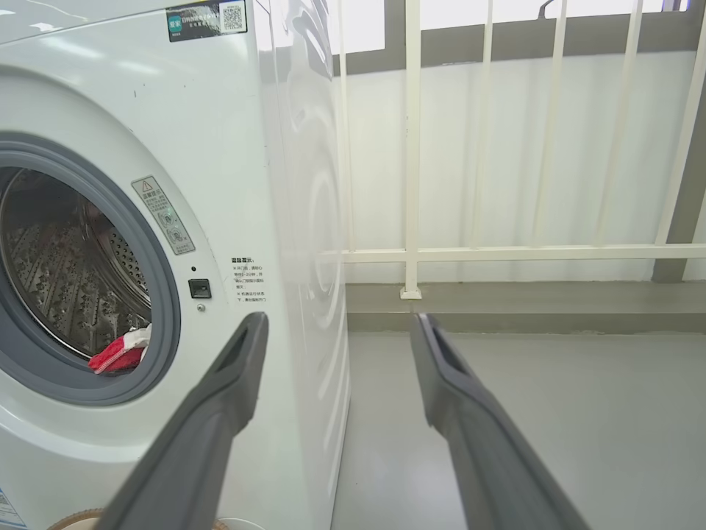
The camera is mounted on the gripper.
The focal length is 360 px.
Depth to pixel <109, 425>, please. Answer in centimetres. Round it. 44
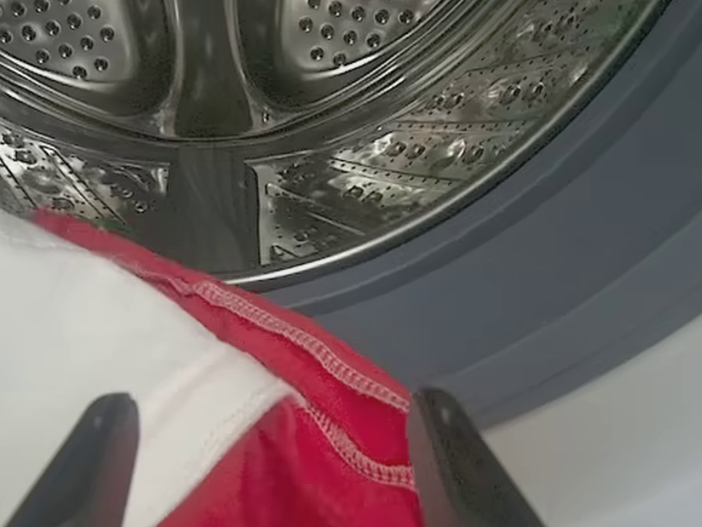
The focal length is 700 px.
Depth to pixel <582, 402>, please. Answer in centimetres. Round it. 19
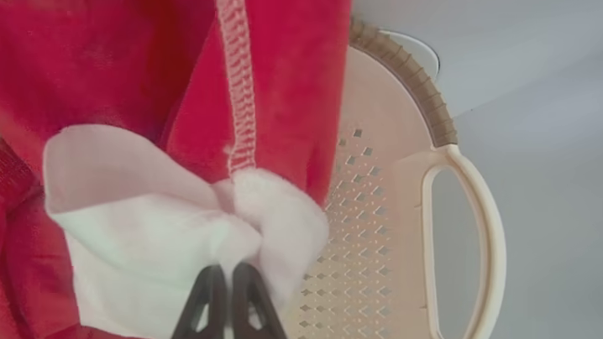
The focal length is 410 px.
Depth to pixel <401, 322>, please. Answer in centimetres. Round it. 19
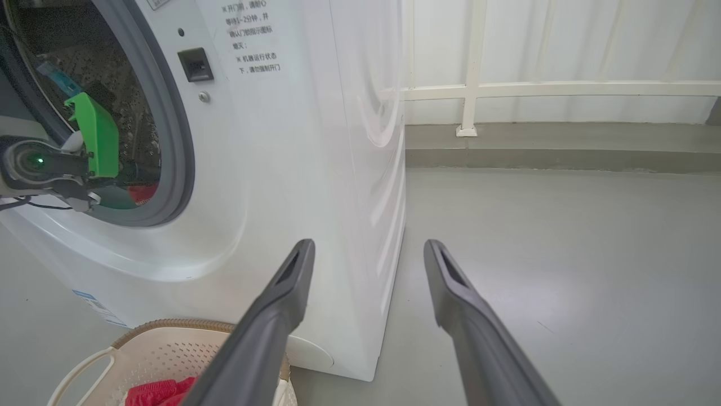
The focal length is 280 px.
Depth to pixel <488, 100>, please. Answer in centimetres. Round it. 103
